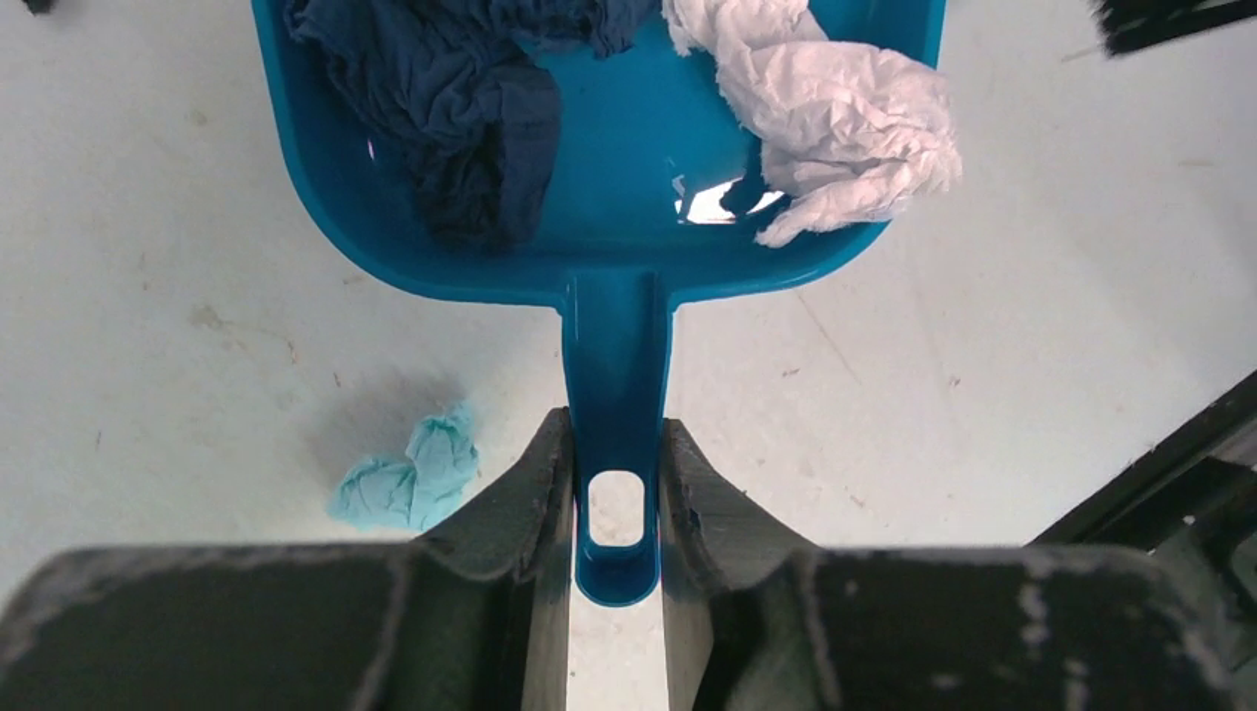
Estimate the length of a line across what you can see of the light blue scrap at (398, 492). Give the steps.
Physical span ≈ 4.9 cm
Opposite edges: (350, 524), (473, 444)
Span in pixels = √((473 - 350)² + (524 - 444)²) = 147 px
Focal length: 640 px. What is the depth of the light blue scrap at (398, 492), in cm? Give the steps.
Distance = focal length × physical span / span in pixels = 640 × 4.9 / 147 = 21.3 cm
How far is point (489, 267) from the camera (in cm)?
12.6
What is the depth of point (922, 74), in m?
0.11
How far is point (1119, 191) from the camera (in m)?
0.23
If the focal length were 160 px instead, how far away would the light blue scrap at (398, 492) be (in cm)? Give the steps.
Distance = focal length × physical span / span in pixels = 160 × 4.9 / 147 = 5.3 cm
